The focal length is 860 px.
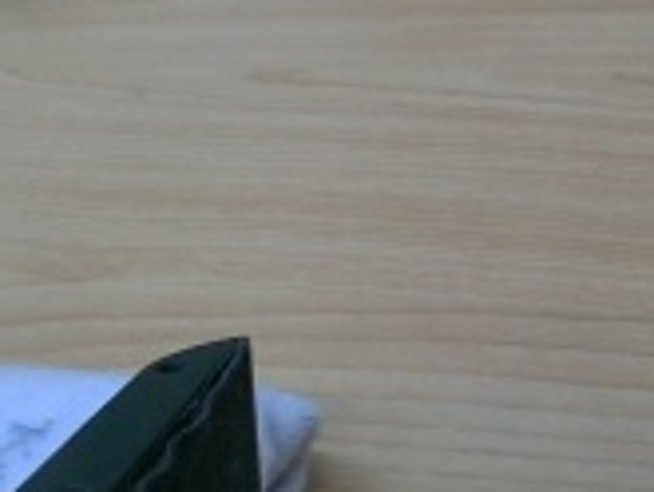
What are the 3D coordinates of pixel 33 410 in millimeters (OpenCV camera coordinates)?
(-53, 31, 170)

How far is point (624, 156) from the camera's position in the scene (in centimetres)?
22.6

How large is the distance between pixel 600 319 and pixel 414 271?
4.7 cm

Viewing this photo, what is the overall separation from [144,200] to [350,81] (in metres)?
0.07

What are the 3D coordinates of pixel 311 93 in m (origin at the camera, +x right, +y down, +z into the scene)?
(-0.003, -0.047, 0.278)

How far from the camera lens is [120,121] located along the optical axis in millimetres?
287

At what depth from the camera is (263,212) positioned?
0.24 metres

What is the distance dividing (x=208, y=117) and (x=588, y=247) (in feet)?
0.43

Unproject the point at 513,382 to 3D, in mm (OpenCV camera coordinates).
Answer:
(40, 29, 180)

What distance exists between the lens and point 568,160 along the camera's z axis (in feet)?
0.75

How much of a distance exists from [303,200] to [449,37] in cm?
8.6

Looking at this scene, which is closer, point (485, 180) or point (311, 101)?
point (485, 180)

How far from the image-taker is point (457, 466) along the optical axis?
16.8cm

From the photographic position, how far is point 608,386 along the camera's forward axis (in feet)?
0.57

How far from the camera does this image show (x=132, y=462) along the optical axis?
75 millimetres

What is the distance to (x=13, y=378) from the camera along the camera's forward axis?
18.0 cm

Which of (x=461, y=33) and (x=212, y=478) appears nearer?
(x=212, y=478)

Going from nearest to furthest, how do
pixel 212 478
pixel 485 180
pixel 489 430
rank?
pixel 212 478 → pixel 489 430 → pixel 485 180

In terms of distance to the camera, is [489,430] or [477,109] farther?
[477,109]

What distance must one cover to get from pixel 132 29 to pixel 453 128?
136mm

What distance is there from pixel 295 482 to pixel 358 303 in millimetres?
55

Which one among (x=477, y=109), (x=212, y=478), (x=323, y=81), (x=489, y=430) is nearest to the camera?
(x=212, y=478)

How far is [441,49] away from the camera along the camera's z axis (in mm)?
282
